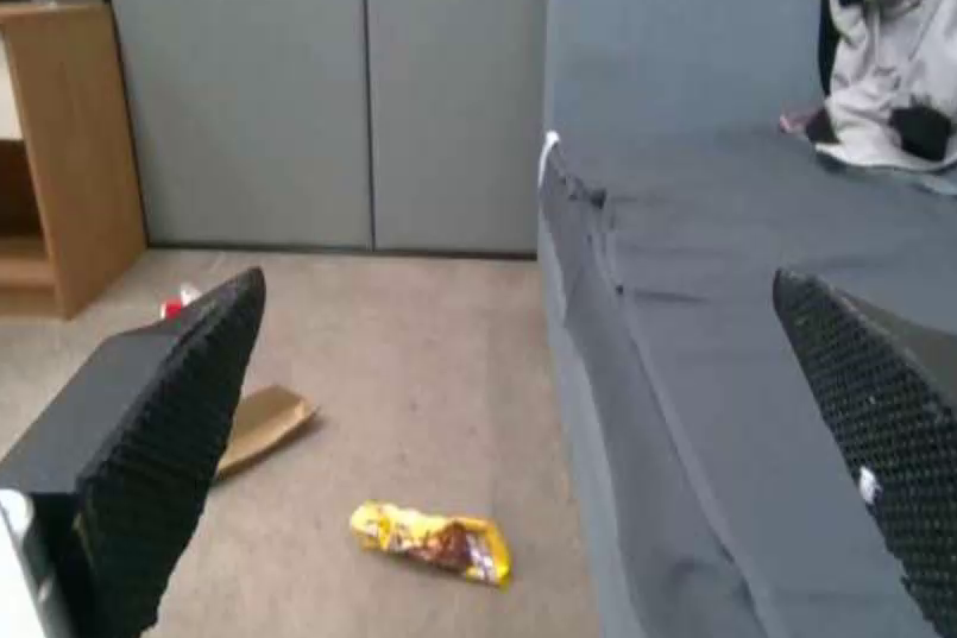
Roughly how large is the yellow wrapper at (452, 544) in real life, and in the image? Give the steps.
Actual size ≈ 20.3 cm
Opposite edges: (350, 523), (510, 557)
Apparent size = √((510 − 350)² + (557 − 523)²) = 164 px
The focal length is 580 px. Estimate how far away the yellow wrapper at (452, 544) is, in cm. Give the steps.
Distance from the camera = focal length × actual size / apparent size = 580 × 20.3 / 164 = 71.8 cm
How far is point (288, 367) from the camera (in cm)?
104.7
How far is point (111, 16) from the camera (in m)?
1.30
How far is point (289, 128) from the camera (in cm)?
141.5
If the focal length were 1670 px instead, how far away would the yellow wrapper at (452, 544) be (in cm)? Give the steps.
Distance from the camera = focal length × actual size / apparent size = 1670 × 20.3 / 164 = 206.7 cm
